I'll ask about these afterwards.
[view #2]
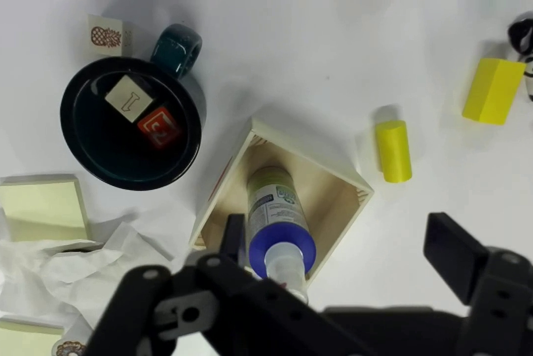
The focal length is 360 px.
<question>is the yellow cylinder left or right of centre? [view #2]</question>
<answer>Right.</answer>
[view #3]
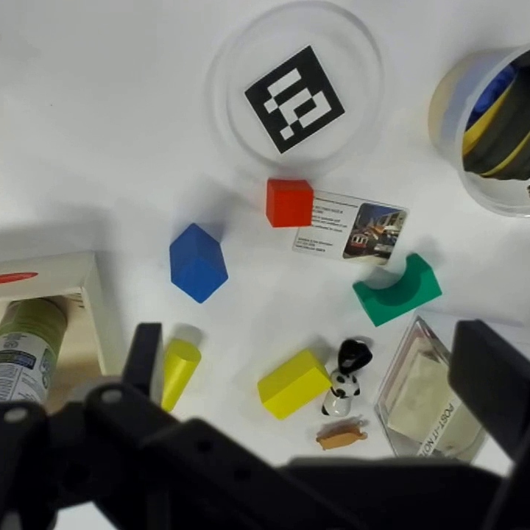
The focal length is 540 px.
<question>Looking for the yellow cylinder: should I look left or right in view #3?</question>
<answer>Left.</answer>
